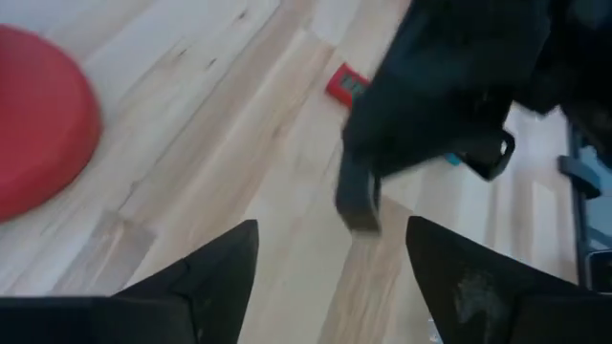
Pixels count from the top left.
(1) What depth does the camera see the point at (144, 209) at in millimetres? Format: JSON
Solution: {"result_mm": 217}
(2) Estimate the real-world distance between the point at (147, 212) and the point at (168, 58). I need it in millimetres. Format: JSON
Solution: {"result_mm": 143}
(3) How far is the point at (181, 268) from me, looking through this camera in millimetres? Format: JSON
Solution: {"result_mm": 69}
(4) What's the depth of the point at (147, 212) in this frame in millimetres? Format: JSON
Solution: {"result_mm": 217}
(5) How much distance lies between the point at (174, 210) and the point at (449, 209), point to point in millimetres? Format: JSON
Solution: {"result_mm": 243}
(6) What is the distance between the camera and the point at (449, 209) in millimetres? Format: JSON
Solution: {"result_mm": 294}
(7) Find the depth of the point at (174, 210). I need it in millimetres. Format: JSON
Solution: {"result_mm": 222}
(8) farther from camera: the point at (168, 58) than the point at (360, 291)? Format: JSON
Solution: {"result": true}
